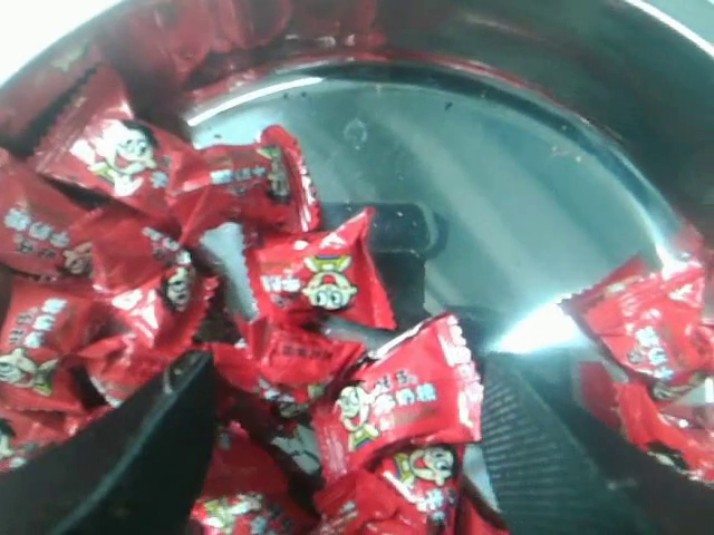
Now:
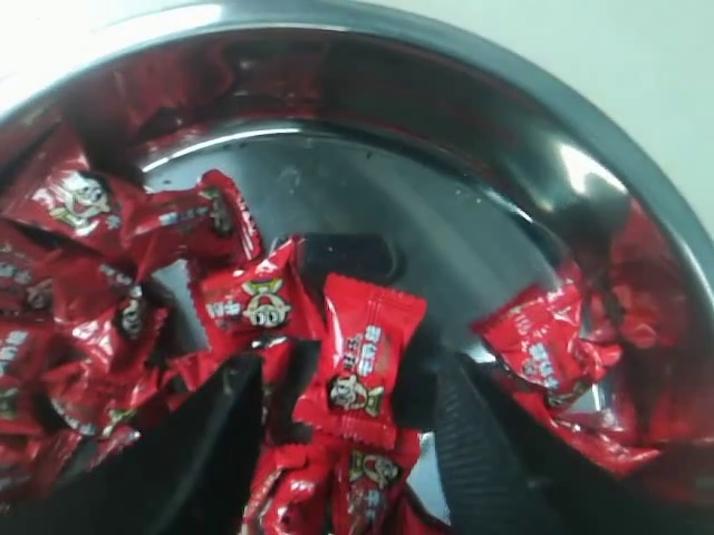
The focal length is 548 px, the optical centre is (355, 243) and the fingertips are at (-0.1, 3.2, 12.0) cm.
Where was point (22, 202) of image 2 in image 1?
[59, 155]
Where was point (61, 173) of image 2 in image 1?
[102, 123]
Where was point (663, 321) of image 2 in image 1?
out of view
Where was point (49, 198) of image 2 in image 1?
[89, 152]
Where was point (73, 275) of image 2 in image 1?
[114, 239]
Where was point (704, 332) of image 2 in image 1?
out of view
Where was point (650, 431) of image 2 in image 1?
out of view
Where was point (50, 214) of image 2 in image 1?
[90, 169]
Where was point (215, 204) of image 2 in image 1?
[274, 165]
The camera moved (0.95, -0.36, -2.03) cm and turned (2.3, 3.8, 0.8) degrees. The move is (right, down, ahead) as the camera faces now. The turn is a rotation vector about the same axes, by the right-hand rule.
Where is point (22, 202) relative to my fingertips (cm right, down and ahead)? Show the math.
Match in image 1: (59, 155)
Lens distortion: small
With the camera's turn undone = (59, 155) rotated by (-2.3, -3.8, -0.8) degrees = (11, 179)
Shift in y = 179 − 202 = -23 px
Pixels from centre = 179 − 243 = -64 px
Depth = (focal length × move down − pixels from centre × move ahead) / shift = (548 × (-0.36) − (-64) × (-2.03)) / (-23) = (-197.28 − 129.92) / (-23) = -327.2 / (-23) = 14.2 cm
Right of the camera = (x − centre x) × depth / focal length = (22 − 355) × 14.2 / 548 = -8.6 cm
Down from the camera = (y − centre y) × depth / focal length = (202 − 243) × 14.2 / 548 = -1.1 cm
Offset = (right, down, depth) − fingertips = (-8.6, -1.1, 14.2) − (-0.1, 3.2, 12.0) = (-8.5, -4.3, 2.2) cm
Is that point where the fingertips would close? no
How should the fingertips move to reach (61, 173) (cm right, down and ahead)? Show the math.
Match in image 1: (102, 123)
Lens distortion: small
With the camera's turn undone = (102, 123) rotated by (-2.3, -3.8, -0.8) degrees = (57, 146)
Shift in y = 146 − 173 = -27 px
Pixels from centre = 146 − 243 = -97 px
Depth = (focal length × move down − pixels from centre × move ahead) / shift = (548 × (-0.36) − (-97) × (-2.03)) / (-27) = (-197.28 − 196.91) / (-27) = -394.19 / (-27) = 14.6 cm
Right of the camera = (x − centre x) × depth / focal length = (61 − 355) × 14.6 / 548 = -7.8 cm
Down from the camera = (y − centre y) × depth / focal length = (173 − 243) × 14.6 / 548 = -1.9 cm
Offset = (right, down, depth) − fingertips = (-7.8, -1.9, 14.6) − (-0.1, 3.2, 12.0) = (-7.7, -5.1, 2.6) cm
Is that point where the fingertips would close? no
